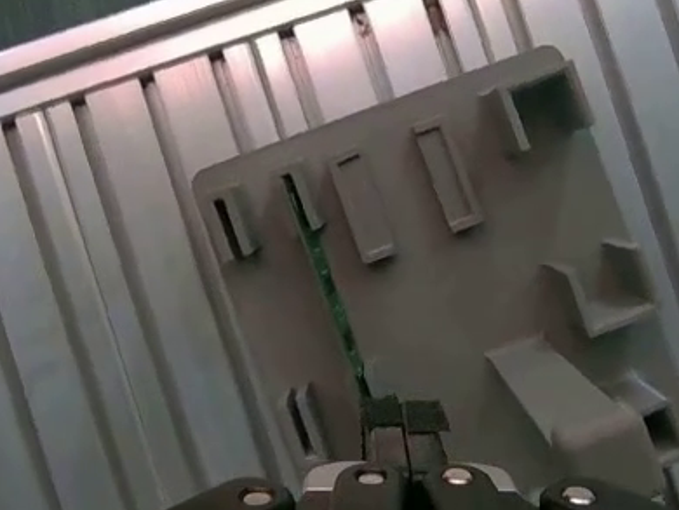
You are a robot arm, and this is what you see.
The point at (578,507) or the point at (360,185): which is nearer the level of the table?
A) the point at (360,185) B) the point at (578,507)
A
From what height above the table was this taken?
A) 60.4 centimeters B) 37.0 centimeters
B
